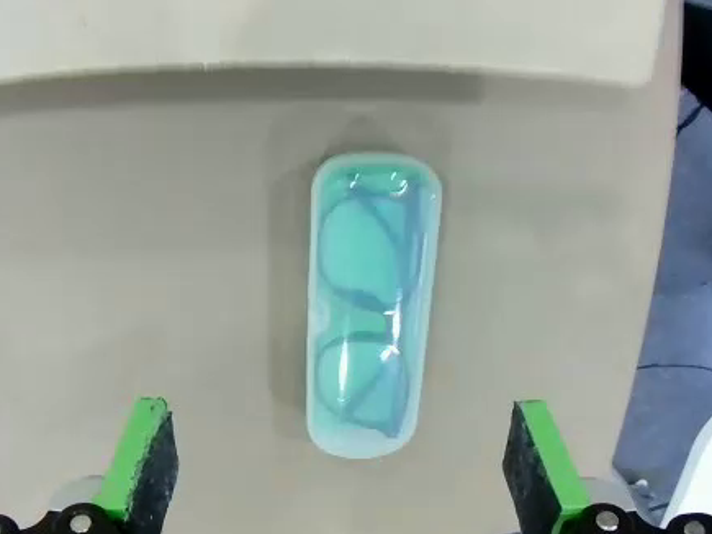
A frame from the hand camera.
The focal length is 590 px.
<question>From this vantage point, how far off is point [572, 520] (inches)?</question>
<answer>3.9</answer>
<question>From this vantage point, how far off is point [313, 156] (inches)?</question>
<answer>11.0</answer>
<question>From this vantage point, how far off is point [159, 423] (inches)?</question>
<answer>4.9</answer>
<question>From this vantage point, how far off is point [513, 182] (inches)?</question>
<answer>11.9</answer>
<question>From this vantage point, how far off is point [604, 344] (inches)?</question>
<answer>13.9</answer>
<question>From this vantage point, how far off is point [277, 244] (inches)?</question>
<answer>11.5</answer>
